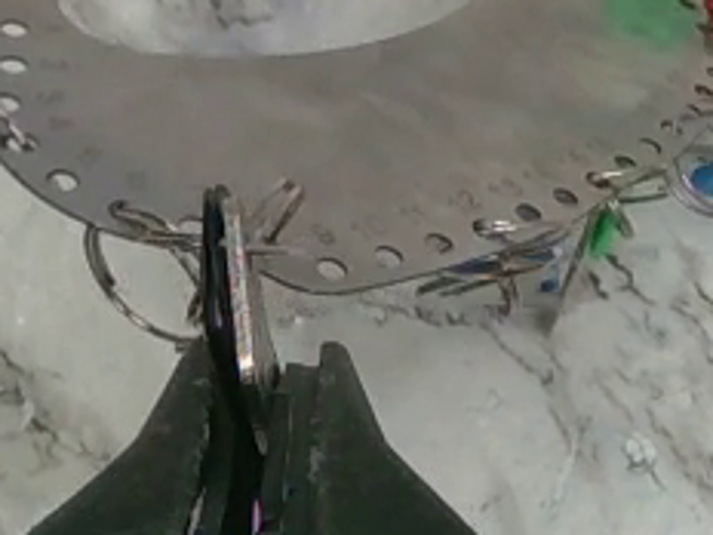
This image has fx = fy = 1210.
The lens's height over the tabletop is 280 mm.
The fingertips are 131 mm off the tabletop.
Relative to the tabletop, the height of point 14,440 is 0 mm.
